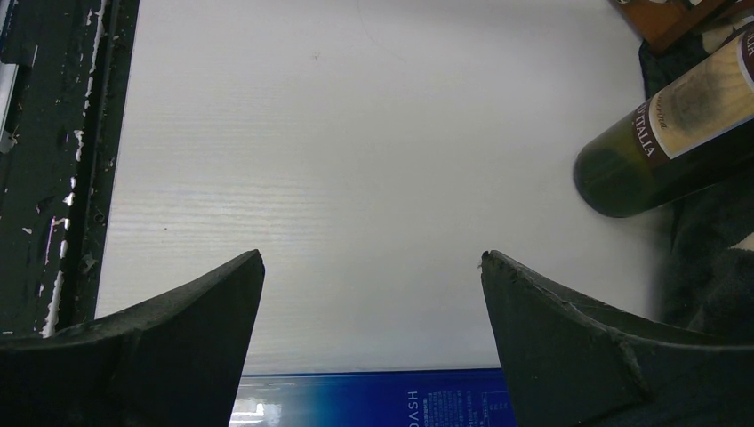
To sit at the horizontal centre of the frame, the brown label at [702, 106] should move left.
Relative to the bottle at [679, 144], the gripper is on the left.
